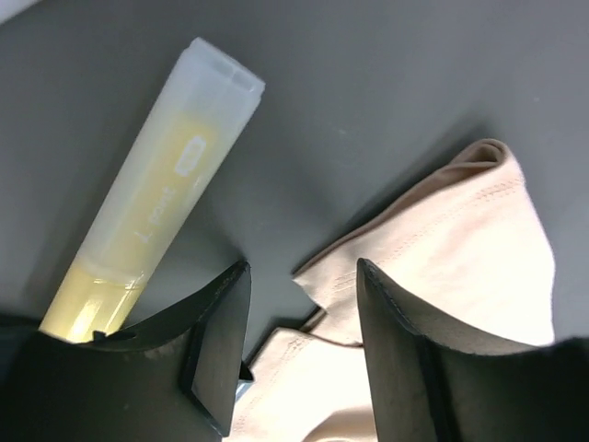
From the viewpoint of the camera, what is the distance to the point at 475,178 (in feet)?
0.468

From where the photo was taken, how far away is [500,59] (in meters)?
0.125

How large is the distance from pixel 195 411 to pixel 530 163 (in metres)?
0.168

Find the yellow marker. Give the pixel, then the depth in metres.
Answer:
(156, 193), 0.103 metres

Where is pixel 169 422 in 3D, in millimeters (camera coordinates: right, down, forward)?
(-25, 38, 68)

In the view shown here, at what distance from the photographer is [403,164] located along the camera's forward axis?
0.464ft

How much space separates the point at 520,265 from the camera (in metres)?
0.194

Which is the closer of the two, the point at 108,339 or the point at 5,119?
the point at 108,339

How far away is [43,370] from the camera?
0.038 m

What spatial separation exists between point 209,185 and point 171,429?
0.076 metres

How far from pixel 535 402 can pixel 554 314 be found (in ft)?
0.965

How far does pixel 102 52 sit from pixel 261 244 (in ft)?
0.276

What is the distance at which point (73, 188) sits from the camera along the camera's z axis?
11.0 centimetres

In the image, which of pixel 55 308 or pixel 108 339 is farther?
pixel 55 308

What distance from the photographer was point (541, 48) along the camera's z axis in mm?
127

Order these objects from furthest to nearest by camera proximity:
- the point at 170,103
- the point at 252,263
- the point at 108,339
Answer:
the point at 252,263, the point at 170,103, the point at 108,339

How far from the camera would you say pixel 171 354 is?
0.209ft

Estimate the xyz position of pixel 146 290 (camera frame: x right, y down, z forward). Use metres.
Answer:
(-0.061, 0.028, 0.144)
